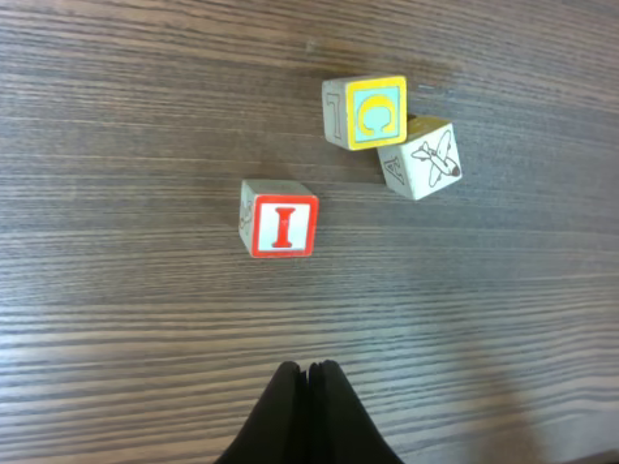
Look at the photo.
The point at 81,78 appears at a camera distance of seventeen centimetres.
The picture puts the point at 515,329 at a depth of thirty-one centimetres.
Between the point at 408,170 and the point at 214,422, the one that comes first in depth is the point at 408,170.
